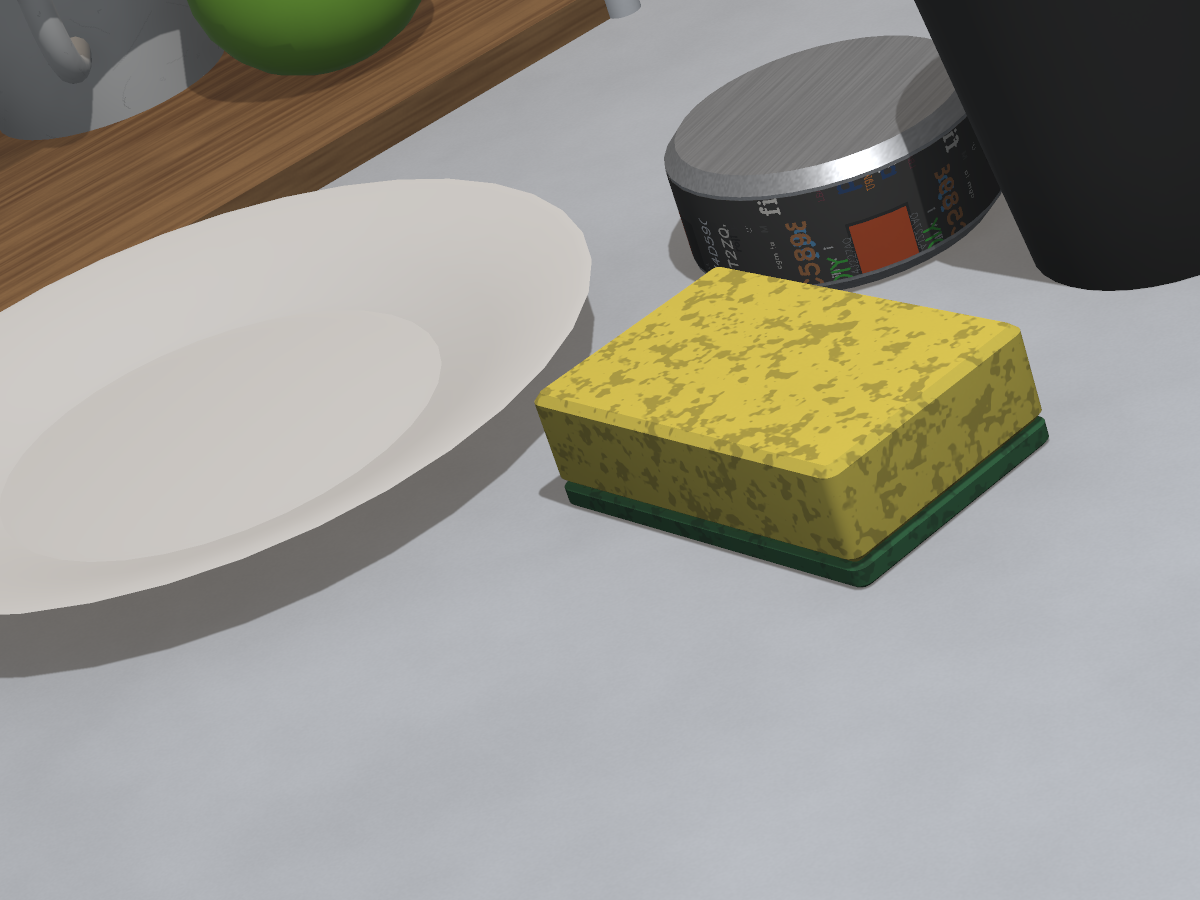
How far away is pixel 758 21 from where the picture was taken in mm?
977

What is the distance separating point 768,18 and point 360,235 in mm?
165

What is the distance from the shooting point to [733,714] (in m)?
0.648

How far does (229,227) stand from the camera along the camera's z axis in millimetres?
912

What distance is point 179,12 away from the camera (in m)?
1.044

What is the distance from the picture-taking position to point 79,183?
39.42 inches

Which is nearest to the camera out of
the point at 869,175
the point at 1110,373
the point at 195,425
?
the point at 1110,373

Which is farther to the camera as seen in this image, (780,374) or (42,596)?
(42,596)

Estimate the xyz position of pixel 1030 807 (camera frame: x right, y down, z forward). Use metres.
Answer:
(0.080, 0.067, 0.591)

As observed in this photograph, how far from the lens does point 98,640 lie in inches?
29.86

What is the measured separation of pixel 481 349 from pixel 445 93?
0.195 metres

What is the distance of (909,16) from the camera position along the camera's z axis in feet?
3.097

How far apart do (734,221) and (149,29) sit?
31.0 centimetres

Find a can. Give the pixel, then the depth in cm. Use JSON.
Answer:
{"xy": [831, 165], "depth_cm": 78.3}

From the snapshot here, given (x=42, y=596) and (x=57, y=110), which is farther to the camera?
(x=57, y=110)

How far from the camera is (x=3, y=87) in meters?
1.044

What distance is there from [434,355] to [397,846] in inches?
8.43

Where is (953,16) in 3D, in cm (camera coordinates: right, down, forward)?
(8.1, -9.9, 72.5)
